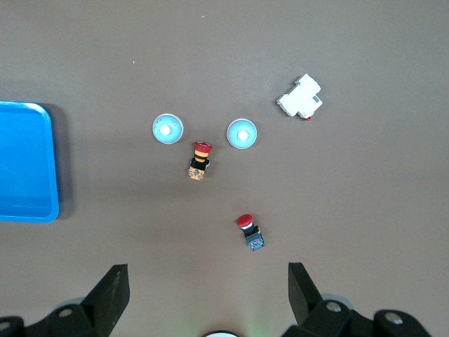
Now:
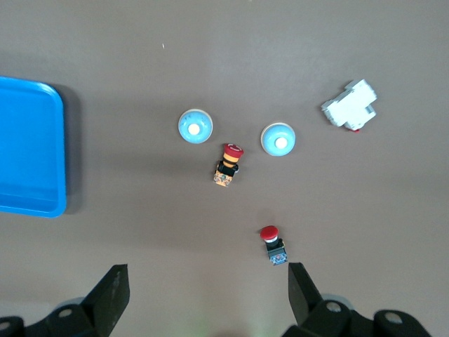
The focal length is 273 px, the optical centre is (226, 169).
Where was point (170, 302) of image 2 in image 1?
[162, 297]
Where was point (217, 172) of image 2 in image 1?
[190, 167]
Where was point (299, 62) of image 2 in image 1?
[252, 64]
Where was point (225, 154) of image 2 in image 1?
[196, 150]
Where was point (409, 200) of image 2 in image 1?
[369, 178]
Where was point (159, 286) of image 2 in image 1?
[150, 281]
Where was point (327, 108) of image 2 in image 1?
[280, 101]
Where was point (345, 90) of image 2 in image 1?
[295, 84]
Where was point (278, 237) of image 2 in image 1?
[254, 224]
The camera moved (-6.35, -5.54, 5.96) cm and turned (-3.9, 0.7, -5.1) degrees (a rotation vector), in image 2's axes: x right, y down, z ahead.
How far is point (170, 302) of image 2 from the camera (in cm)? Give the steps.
In image 1: (162, 297)
Lens distortion: small
Without the rotation = (162, 297) rotated by (3.9, -0.7, 5.1) degrees = (150, 269)
Shift in y = 269 - 302 = -33 px
Pixels from centre = 269 - 169 = 100 px
Depth = (focal length * move down - pixels from centre * move ahead) / shift = (273 * (-5.54) - 100 * 5.96) / (-33) = (-1512.42 - 596) / (-33) = -2108.42 / (-33) = 63.9 cm
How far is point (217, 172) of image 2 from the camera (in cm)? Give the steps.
In image 1: (190, 167)
Lens distortion: small
Without the rotation = (190, 167) rotated by (3.9, -0.7, 5.1) degrees = (188, 145)
Shift in x = 188 - 217 = -29 px
Pixels from centre = 188 - 226 = -38 px
Depth = (focal length * move right - pixels from centre * move ahead) / shift = (273 * (-6.35) - (-38) * 5.96) / (-29) = (-1733.55 - (-226.48)) / (-29) = -1507.07 / (-29) = 52.0 cm
